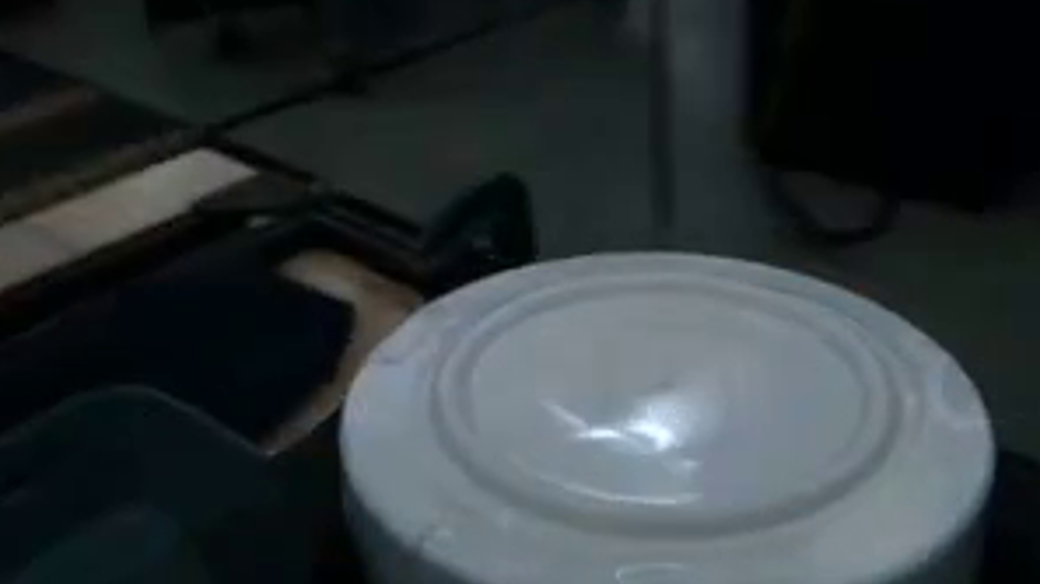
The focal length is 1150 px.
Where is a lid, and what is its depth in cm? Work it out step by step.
Position in the image: (632, 421)
Endpoints: (344, 435), (985, 435)
Span in the image = 985 - 344 = 641 px
True span ~ 4.3 cm
Distance from the camera = focal length * true span / span in the image = 1150 * 4.3 / 641 = 7.7 cm
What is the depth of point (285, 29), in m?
3.480
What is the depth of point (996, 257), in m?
2.228
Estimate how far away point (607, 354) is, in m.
0.082
